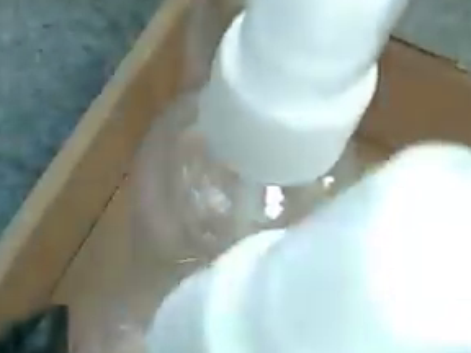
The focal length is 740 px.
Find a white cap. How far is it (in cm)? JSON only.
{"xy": [285, 97], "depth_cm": 10.0}
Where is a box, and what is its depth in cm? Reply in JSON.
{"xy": [64, 250], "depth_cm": 20.2}
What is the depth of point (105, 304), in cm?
20.7
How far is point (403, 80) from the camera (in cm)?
21.6
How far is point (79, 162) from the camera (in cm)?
18.7
